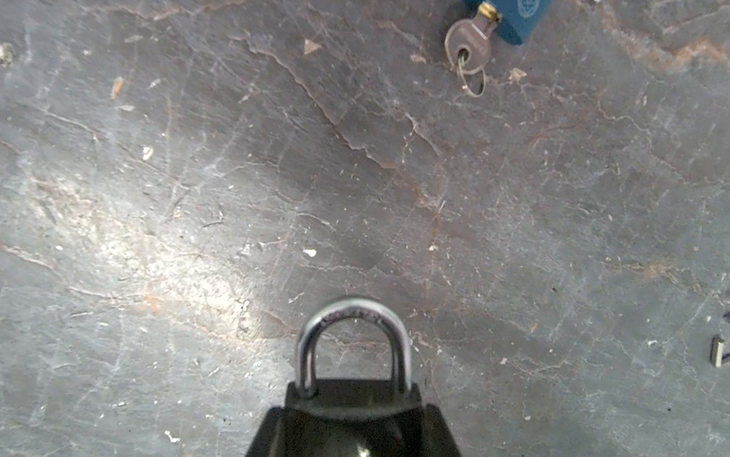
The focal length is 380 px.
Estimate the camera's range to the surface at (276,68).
Maybe 13.3 centimetres.
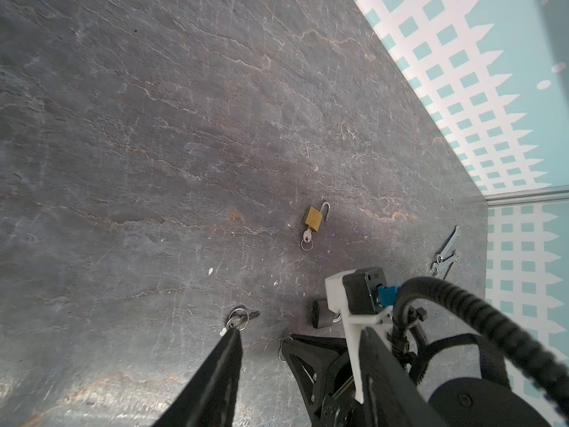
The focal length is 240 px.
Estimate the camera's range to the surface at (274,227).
Maybe 29.5 centimetres.
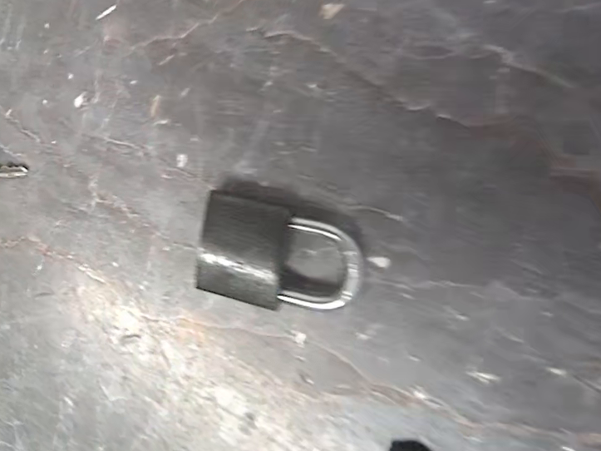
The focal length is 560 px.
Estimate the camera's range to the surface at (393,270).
Maybe 19.3 centimetres.
